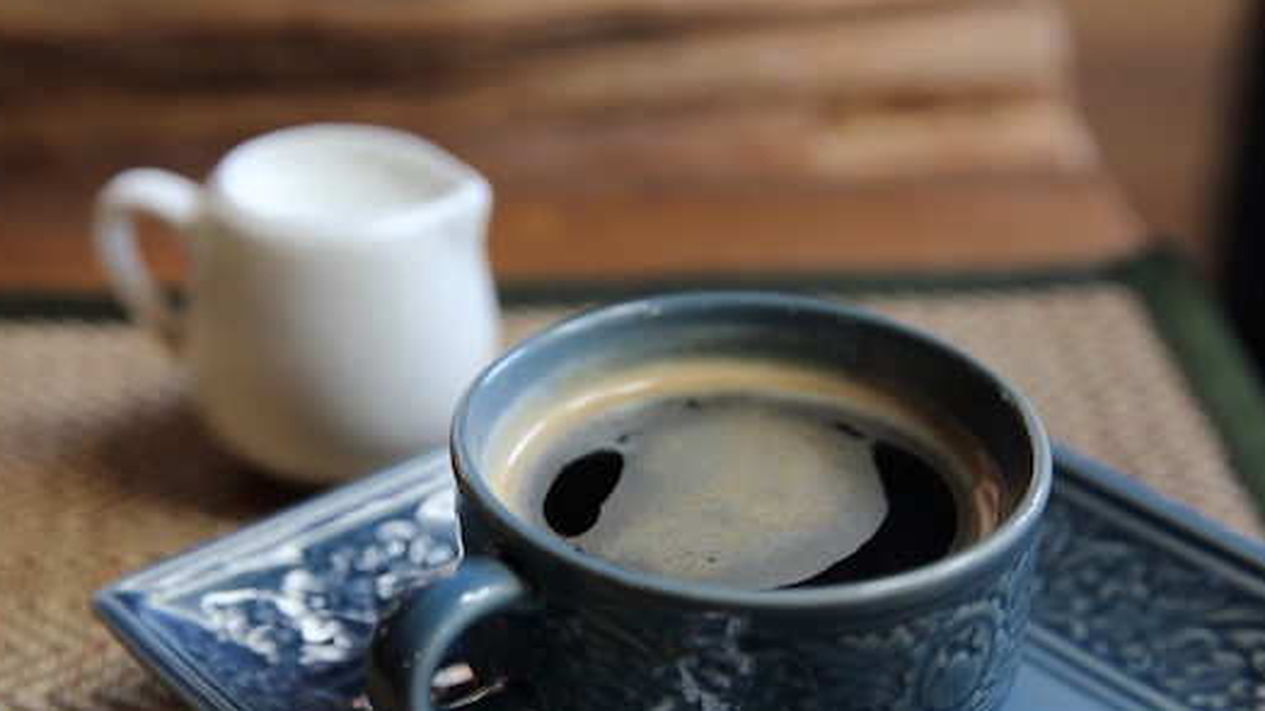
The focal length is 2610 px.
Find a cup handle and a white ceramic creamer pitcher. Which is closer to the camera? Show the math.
Cup handle: at (424, 659), depth ≈ 34.6 cm
White ceramic creamer pitcher: at (315, 293), depth ≈ 48.6 cm
Depths: 34.6 < 48.6
Closer: cup handle
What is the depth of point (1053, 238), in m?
0.61
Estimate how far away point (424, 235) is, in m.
0.49
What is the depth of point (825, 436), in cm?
40.6
